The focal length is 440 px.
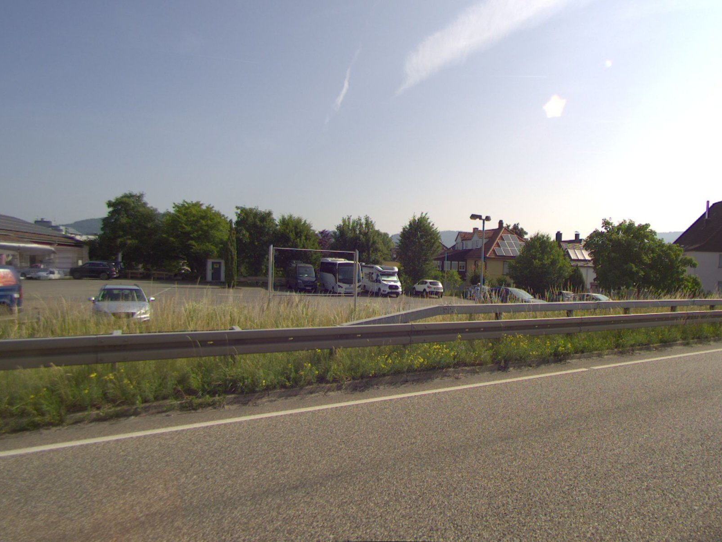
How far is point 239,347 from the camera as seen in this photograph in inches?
223

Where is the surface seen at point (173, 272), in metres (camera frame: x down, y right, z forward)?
(0.16, -23.08, 56.68)

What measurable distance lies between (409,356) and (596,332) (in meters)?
4.95

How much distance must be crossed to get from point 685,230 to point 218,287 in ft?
186

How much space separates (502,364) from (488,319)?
0.75 m

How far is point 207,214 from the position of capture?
53.5 metres

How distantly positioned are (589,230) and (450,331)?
23115 millimetres

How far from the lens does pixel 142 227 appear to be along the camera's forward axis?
176 ft

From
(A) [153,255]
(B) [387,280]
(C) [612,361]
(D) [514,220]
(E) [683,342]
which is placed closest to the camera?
(C) [612,361]

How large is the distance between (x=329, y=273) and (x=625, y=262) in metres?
25.6

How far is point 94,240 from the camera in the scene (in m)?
54.1

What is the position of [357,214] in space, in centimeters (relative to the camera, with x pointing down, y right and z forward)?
(-609, -33, 5006)

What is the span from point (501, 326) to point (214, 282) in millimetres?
43493

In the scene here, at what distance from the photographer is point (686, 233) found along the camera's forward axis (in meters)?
53.5

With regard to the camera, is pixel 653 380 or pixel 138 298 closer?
pixel 653 380

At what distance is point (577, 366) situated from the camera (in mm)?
7256

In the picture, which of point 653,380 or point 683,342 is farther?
point 683,342

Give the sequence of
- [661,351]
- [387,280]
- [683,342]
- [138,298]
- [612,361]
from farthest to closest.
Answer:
[387,280] > [138,298] > [683,342] > [661,351] > [612,361]

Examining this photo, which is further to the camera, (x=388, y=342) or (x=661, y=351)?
(x=661, y=351)

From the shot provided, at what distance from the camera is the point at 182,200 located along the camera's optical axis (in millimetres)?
53913

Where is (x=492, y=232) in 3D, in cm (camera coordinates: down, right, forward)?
(-477, 1712, 5656)

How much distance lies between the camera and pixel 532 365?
730 cm

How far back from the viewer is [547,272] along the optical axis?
45686 mm
